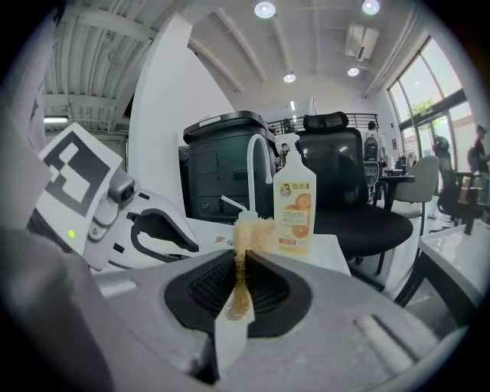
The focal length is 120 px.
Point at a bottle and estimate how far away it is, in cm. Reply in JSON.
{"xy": [295, 205], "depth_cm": 24.6}
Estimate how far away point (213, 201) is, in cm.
65.6
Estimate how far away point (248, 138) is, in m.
0.571
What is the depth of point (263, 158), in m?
0.585
